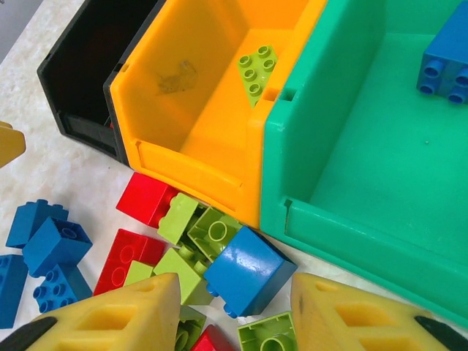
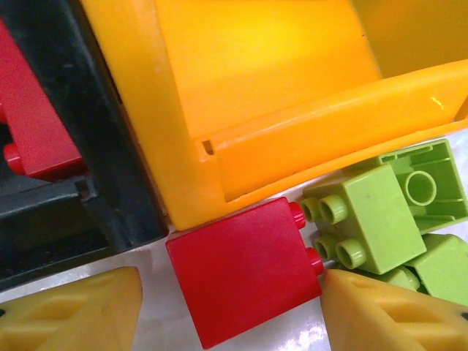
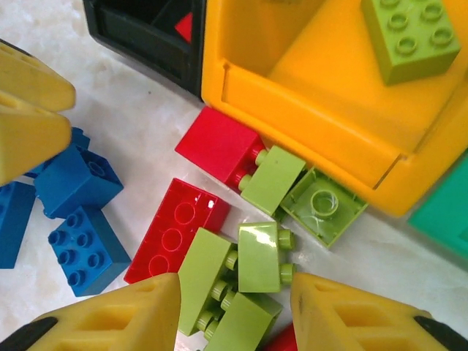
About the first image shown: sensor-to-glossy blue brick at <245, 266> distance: 159 millimeters
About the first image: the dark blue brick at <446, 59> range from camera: 151 millimeters
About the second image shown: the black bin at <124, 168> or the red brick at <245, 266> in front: The black bin
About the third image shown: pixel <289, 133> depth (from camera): 141 millimeters
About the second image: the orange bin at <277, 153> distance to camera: 77 millimeters
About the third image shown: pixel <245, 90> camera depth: 147 millimeters
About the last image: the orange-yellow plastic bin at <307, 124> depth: 134 millimeters
